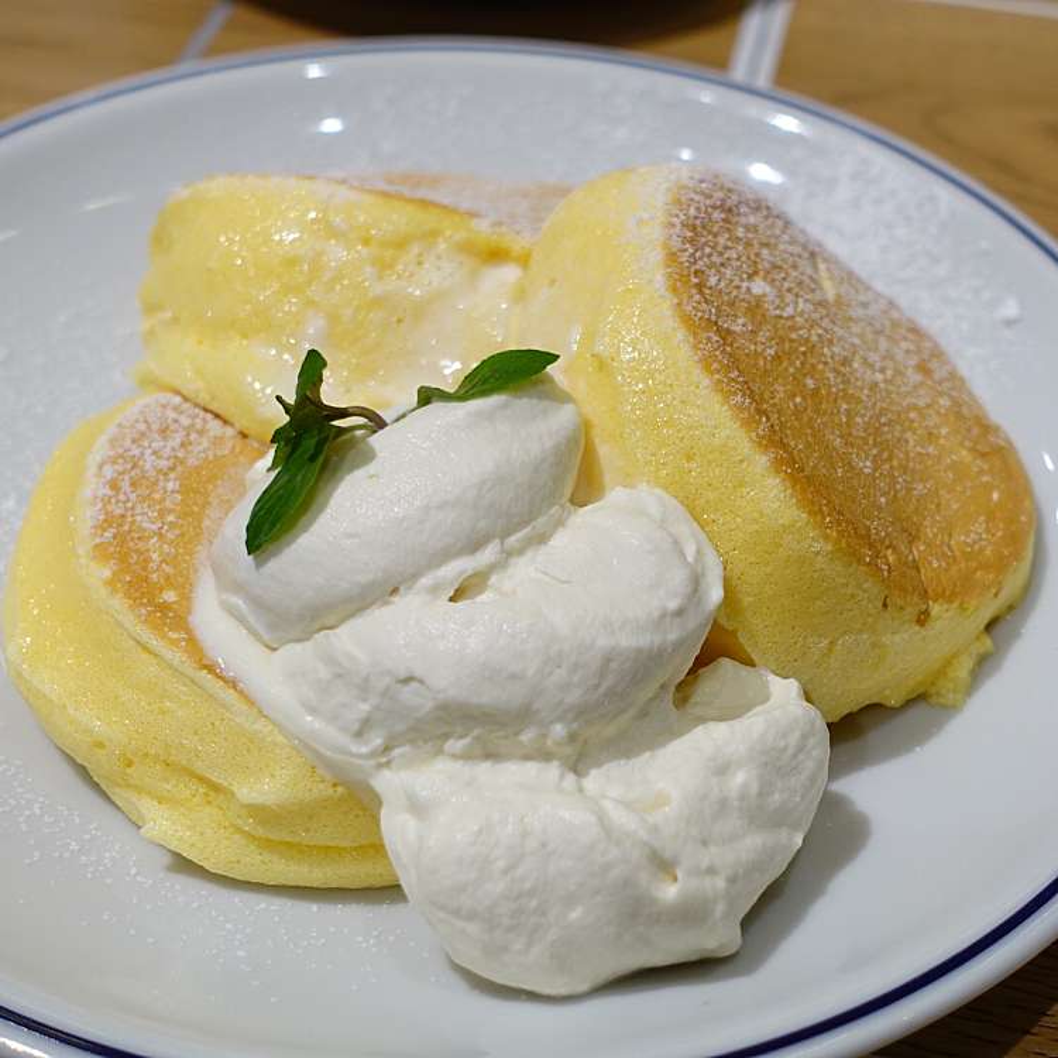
Grasp planning: width of the whipped cream dollop near [519, 694]? (in centimeters) Format: JSON
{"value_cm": 7.0}

If you measured the pancake near [785, 433] with a tape, what would you get along its longest side? (in centimeters) Format: JSON
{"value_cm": 11.1}

Please compute the straight-line distance between the mint sprig near [325, 430] and the whipped cream dollop near [519, 694]. (in centimeters) Format: JSON
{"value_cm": 5.7}

What's the depth to the whipped cream dollop near [519, 694]? (in centimeters) Format: JSON
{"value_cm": 31.1}

